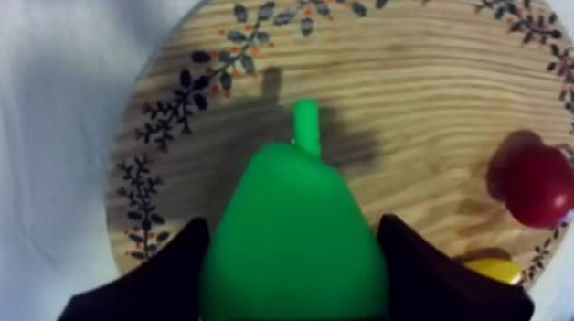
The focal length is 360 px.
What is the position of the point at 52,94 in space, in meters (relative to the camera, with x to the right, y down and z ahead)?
(-0.116, -0.033, 0.145)

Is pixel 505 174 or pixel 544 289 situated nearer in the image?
pixel 505 174

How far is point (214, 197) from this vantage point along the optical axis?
0.172 m

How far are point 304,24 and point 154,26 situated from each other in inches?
2.63

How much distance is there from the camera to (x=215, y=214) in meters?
0.177

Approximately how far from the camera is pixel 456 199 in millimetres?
201

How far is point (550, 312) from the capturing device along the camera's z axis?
29.6 centimetres

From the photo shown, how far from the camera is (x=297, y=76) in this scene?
15.3 centimetres

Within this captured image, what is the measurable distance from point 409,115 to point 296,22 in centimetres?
7.5

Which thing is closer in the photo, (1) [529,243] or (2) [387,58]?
(2) [387,58]

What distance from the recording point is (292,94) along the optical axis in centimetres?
15.7

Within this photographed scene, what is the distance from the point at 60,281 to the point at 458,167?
261 millimetres

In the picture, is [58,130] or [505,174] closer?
[58,130]

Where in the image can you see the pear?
(297,235)

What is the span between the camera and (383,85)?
6.39 inches

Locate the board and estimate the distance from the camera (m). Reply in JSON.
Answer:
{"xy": [421, 90], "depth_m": 0.166}

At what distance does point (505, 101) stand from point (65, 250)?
27.8 centimetres

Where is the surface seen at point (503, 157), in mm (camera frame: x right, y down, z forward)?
(135, -2, 192)

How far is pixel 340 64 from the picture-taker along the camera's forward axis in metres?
0.153
